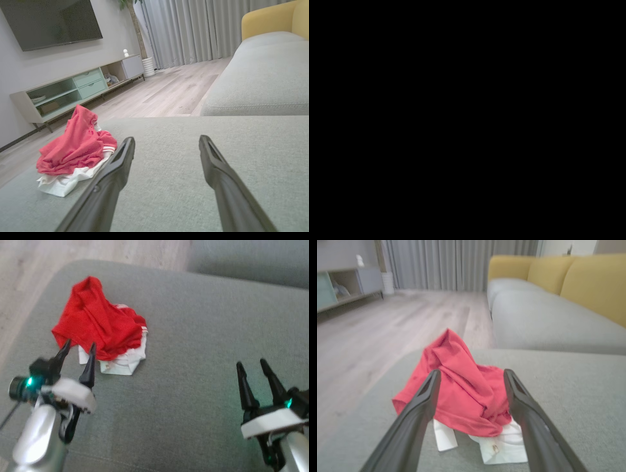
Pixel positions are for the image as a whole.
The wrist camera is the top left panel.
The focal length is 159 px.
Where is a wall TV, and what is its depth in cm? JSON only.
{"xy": [52, 22], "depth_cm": 190.8}
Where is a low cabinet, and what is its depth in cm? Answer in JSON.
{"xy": [65, 93], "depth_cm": 189.9}
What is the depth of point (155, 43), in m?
3.754
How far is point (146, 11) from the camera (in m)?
3.460
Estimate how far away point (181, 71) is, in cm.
312.1
